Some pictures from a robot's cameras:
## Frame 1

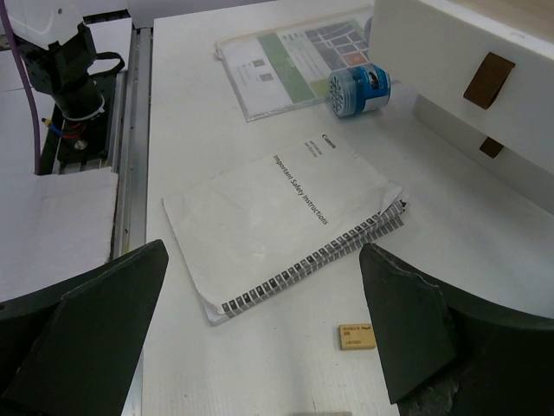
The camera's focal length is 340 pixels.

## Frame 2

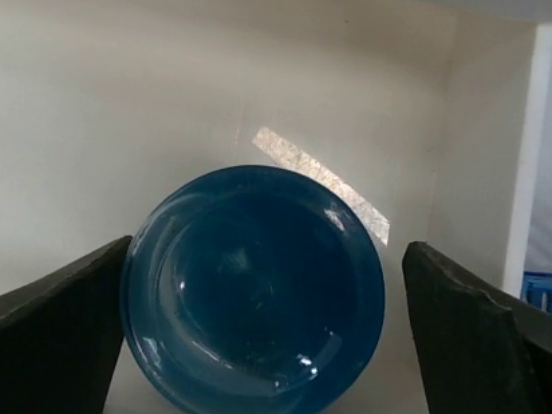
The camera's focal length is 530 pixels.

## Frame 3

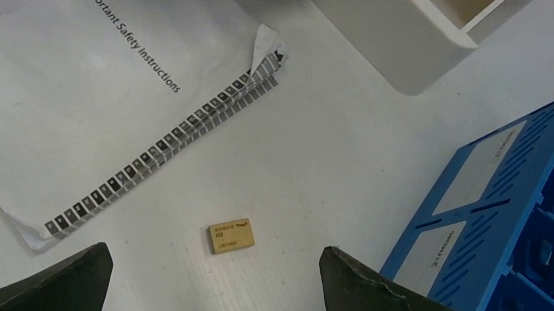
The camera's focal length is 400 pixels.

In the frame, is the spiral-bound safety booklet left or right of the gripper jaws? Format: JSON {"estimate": "left"}
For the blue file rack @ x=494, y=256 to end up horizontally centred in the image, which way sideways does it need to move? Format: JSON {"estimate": "left"}
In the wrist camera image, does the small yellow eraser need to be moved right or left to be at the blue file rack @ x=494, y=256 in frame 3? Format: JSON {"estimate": "right"}
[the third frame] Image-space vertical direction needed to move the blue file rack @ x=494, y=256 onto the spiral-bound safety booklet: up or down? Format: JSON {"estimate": "up"}
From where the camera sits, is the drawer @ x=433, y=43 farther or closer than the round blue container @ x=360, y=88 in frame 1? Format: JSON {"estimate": "closer"}
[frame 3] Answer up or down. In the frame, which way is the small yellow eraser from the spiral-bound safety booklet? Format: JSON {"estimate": "down"}
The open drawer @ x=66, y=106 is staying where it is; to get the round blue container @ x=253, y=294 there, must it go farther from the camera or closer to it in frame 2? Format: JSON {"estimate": "farther"}
